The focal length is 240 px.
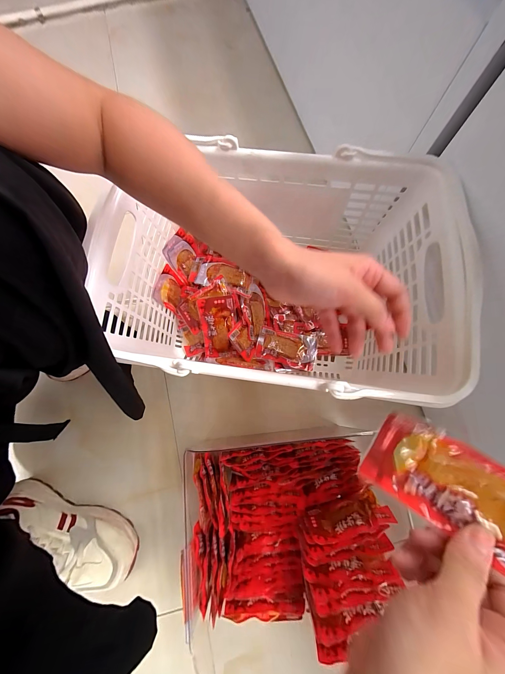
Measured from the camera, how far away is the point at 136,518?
1.375 ft

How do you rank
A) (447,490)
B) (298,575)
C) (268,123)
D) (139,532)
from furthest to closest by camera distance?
1. (268,123)
2. (139,532)
3. (298,575)
4. (447,490)

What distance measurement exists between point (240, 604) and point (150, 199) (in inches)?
20.84

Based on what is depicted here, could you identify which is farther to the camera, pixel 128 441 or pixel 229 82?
pixel 229 82

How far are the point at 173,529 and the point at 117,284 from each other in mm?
413

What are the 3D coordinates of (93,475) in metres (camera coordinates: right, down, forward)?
(-0.296, 0.257, 0.441)

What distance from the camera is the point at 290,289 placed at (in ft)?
0.668

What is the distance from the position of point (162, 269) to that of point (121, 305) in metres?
0.112

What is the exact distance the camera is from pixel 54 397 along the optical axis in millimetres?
442

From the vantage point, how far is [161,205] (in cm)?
23.3

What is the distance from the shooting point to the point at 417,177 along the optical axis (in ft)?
1.028

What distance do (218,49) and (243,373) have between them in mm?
985

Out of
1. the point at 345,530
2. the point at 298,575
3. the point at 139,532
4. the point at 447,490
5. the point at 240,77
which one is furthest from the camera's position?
the point at 240,77

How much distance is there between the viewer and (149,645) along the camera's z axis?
219 millimetres

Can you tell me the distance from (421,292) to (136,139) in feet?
1.198

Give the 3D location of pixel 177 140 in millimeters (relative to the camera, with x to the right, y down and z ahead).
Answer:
(-64, -168, 203)

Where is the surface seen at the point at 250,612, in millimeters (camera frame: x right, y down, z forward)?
(-2, 382, 329)

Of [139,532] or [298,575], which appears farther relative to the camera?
[139,532]

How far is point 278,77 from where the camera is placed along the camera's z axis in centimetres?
70.6

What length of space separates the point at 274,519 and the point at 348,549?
104 mm

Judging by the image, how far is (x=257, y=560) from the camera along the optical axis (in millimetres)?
349

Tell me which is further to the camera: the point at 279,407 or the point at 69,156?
the point at 279,407

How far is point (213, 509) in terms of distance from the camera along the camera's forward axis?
368 millimetres
